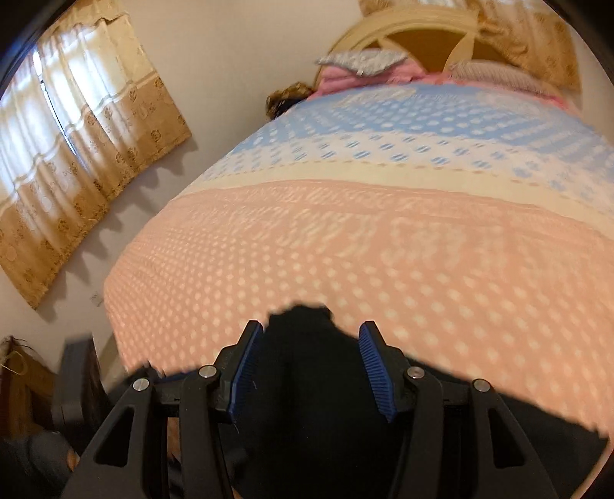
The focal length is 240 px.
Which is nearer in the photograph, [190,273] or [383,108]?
[190,273]

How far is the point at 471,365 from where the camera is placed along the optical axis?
131 millimetres

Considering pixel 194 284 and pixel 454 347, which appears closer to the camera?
pixel 454 347

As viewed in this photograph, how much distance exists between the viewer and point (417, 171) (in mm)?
328

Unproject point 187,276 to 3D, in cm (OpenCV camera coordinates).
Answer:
(-19.5, 1.9, 34.2)

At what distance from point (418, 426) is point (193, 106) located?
187.9 centimetres

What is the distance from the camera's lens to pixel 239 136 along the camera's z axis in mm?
1638

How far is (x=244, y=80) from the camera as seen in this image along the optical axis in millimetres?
1482

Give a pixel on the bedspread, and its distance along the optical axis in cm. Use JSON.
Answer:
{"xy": [383, 134], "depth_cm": 45.6}

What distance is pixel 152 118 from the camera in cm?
101.5

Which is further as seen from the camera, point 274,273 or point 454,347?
point 274,273

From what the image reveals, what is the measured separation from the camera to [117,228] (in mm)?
1092

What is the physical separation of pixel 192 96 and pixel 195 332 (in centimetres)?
173.9

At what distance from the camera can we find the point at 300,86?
1371 mm

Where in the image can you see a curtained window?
(69,146)

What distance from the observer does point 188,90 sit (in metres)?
1.160

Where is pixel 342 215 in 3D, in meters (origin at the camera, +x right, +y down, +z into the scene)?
(0.045, -0.067, 0.314)

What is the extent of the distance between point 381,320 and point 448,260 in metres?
0.090

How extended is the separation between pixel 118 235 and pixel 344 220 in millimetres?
1482
